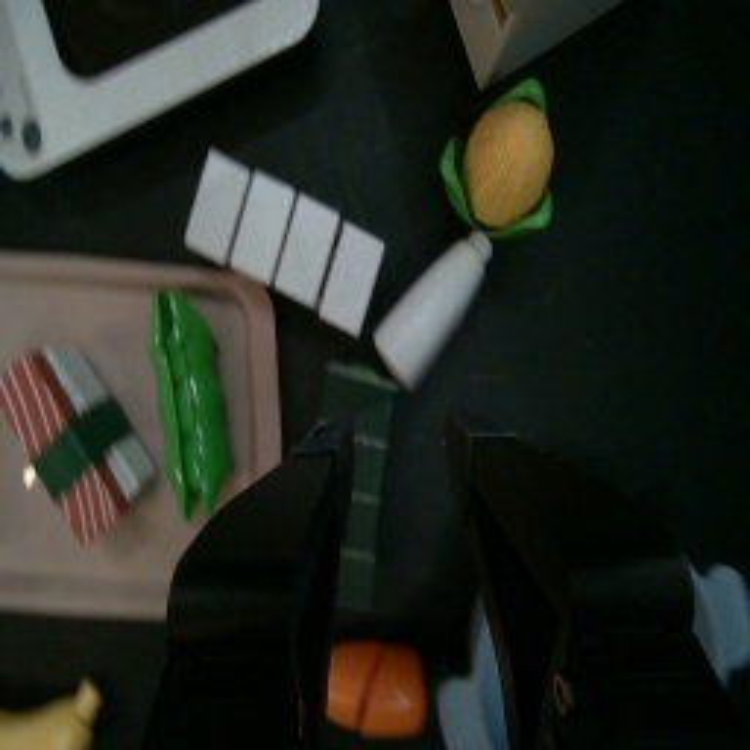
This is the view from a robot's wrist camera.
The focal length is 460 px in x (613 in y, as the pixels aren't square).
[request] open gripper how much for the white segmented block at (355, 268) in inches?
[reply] 0.9
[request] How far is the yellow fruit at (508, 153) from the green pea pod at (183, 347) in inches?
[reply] 7.1
